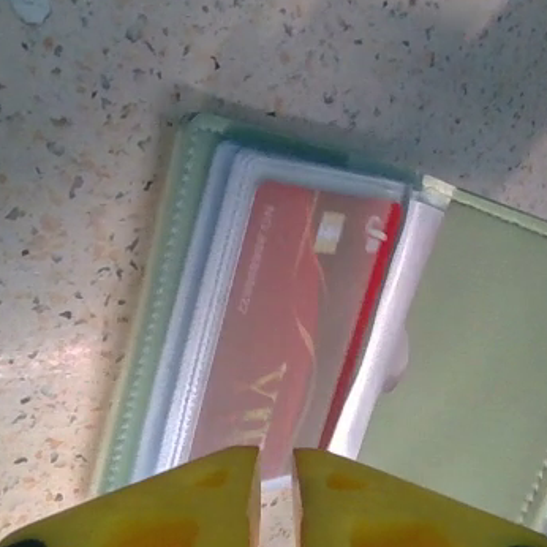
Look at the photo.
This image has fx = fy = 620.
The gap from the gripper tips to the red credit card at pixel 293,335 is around 67 millimetres.
